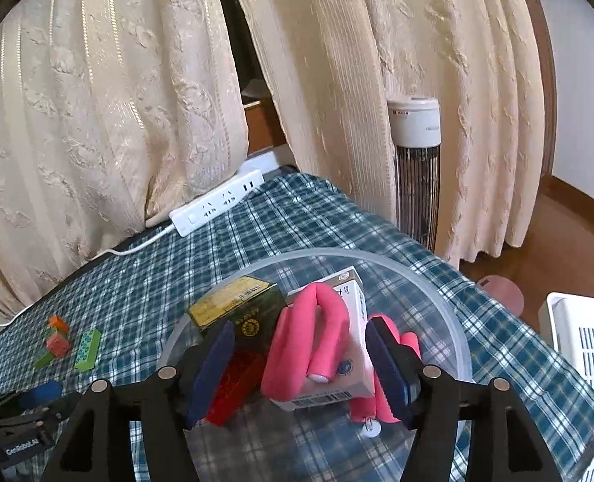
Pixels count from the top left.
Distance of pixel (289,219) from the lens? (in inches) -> About 14.5 inches
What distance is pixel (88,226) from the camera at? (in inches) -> About 16.4 inches
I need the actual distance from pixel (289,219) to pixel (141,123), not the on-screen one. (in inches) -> About 13.5 inches
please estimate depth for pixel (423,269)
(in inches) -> About 8.8 inches
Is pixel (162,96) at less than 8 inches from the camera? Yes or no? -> No
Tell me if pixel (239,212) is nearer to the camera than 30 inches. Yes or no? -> Yes
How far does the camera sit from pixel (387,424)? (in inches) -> About 4.9 inches
